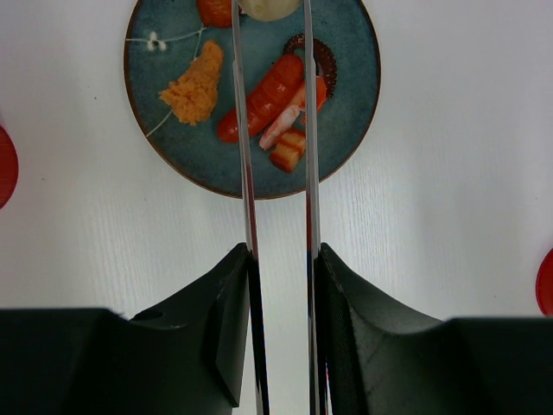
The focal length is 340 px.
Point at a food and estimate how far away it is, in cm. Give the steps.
Pixel: (191, 97)
Opposite edges: (175, 115), (222, 63)
Apparent span = √((222 − 175)² + (115 − 63)²) = 70 px
Real span ≈ 5.8 cm
Depth = focal length × real span ÷ apparent span = 340 × 5.8 ÷ 70 = 28.2 cm
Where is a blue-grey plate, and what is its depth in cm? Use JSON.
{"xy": [164, 39], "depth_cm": 27.4}
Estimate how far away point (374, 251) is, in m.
0.34
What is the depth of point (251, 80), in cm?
29.4
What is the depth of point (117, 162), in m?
0.30
